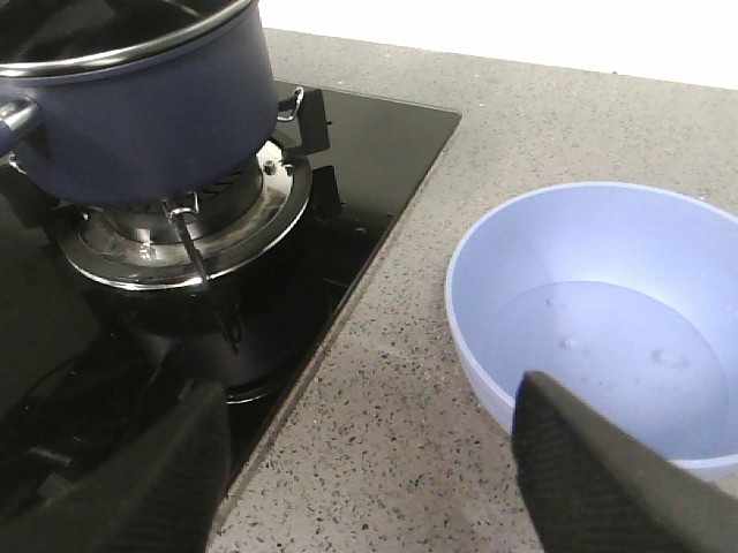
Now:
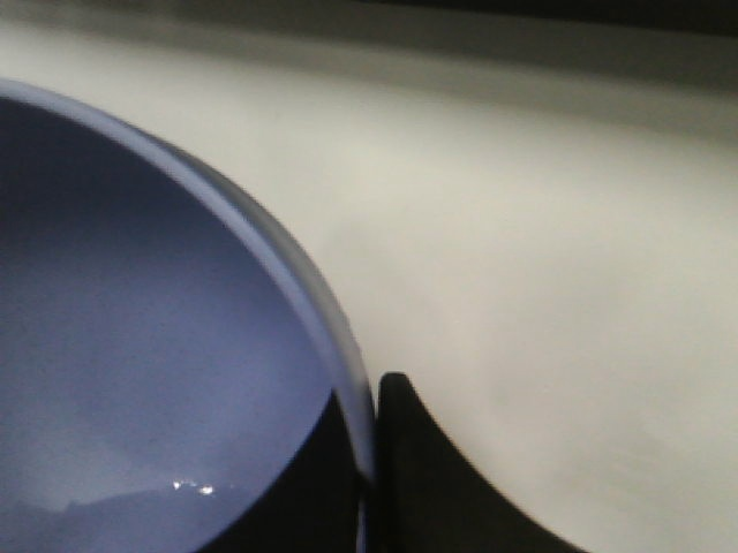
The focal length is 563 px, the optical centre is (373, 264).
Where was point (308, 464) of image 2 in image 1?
on the gripper
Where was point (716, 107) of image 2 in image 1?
out of view
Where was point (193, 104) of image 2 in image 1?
out of view
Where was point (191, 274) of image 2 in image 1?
out of view
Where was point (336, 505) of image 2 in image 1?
on the gripper
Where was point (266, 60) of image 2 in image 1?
out of view
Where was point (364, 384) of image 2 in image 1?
on the gripper
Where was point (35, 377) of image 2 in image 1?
out of view
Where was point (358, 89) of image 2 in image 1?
out of view
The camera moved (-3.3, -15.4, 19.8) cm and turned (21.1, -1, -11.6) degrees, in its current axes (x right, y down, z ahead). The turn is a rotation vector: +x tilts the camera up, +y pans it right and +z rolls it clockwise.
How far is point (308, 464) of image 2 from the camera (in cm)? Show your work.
Same point in image 1: it moves with the camera, so can't triangulate
Depth by eye: about 8.1 cm
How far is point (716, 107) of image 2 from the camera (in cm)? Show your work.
Same point in image 1: out of view, so can't triangulate
Depth by eye: about 26.8 cm
